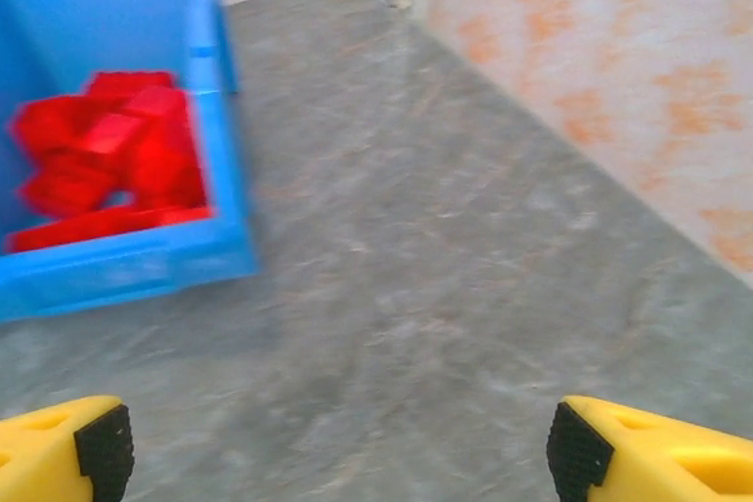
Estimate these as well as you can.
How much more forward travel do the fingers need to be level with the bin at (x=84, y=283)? 140 mm
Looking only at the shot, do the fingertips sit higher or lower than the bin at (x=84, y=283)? lower
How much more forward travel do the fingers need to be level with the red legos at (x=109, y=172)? 231 mm
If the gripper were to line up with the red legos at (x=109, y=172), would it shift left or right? left
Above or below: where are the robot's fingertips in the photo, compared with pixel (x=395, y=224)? below
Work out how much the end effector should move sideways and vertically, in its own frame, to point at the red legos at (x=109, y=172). 142 mm to the left; 36 mm down
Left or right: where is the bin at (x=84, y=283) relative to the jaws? left
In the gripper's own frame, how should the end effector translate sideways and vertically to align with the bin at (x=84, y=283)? 122 mm to the left; 59 mm down
